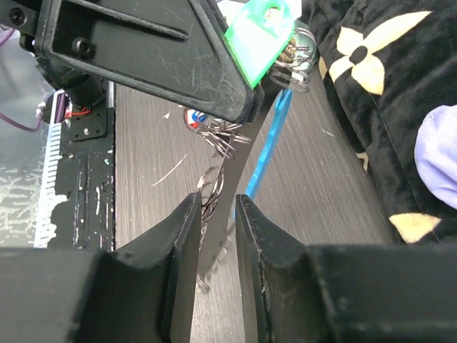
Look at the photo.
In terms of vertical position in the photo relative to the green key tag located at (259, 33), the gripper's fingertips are further down.
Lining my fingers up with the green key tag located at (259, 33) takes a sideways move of 15 millimetres right.
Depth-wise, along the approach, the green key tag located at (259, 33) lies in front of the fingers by 22 millimetres.
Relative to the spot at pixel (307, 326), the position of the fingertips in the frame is higher.
